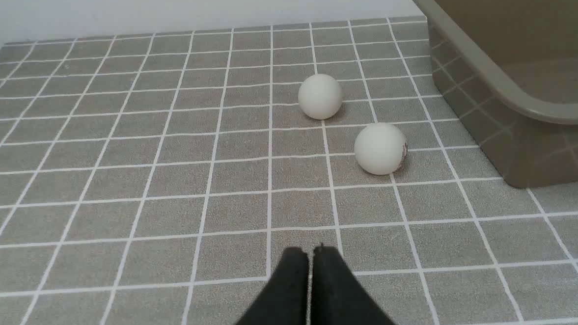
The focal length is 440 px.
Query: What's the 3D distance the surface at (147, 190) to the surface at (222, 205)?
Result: 6.3 cm.
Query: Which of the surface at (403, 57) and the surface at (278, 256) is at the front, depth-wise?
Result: The surface at (278, 256).
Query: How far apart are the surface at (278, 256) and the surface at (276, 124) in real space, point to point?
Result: 14.7 cm.
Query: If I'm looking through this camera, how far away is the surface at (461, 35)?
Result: 31.6 cm.
